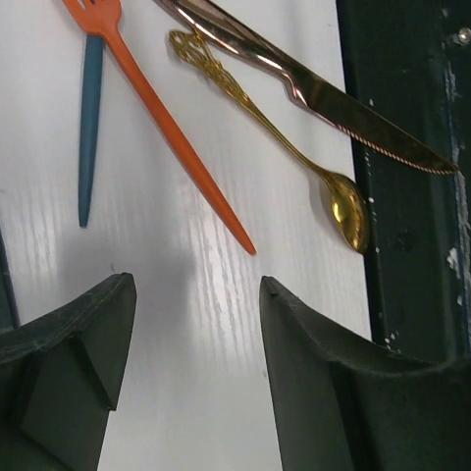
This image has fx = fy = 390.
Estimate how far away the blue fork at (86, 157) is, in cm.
18.5
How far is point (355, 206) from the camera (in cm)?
21.7
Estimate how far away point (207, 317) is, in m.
0.21
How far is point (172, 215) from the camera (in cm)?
20.0
